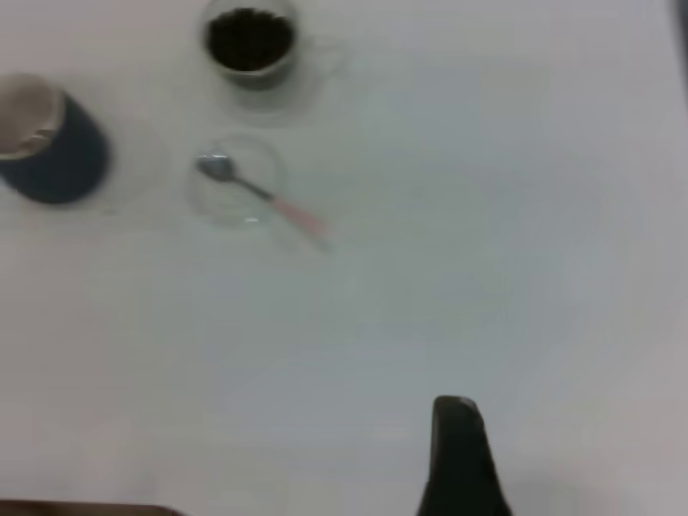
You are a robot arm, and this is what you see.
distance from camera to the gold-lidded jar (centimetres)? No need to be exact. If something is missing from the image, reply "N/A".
N/A

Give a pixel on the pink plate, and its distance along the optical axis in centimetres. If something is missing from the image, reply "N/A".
N/A

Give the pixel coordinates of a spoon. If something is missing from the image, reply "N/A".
[290, 214]

